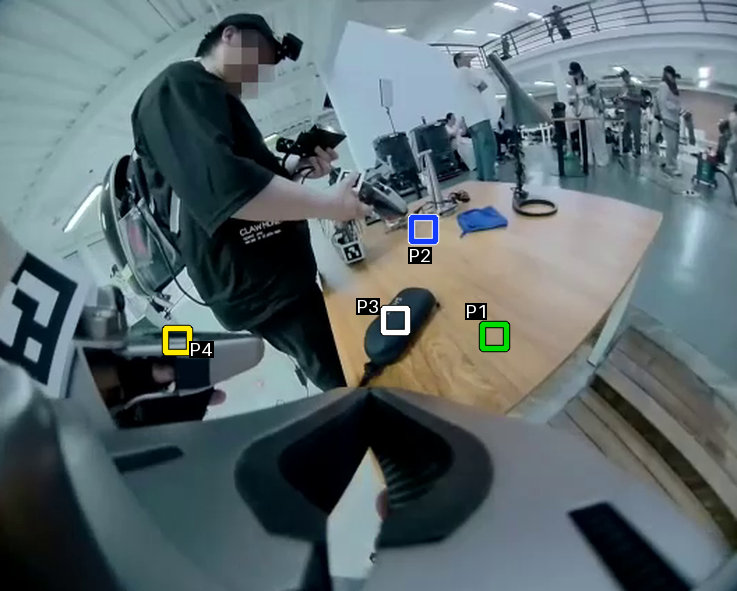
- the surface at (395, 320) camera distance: 33.5 cm
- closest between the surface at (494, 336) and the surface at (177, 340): The surface at (177, 340)
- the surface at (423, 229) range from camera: 72.5 cm
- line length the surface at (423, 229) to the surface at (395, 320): 50.3 cm
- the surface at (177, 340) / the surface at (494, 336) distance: 37.1 cm
